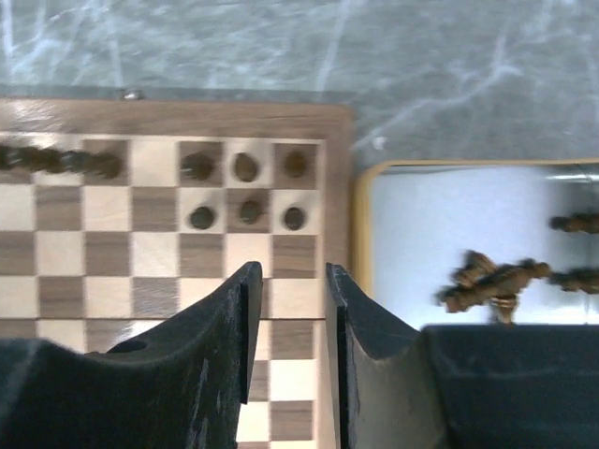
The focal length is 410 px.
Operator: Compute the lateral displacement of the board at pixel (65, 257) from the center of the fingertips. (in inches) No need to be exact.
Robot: Left: 6 inches
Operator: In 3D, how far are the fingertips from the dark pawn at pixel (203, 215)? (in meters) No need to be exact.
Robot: 0.13 meters
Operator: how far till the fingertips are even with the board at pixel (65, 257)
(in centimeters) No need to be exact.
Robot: 7 centimeters
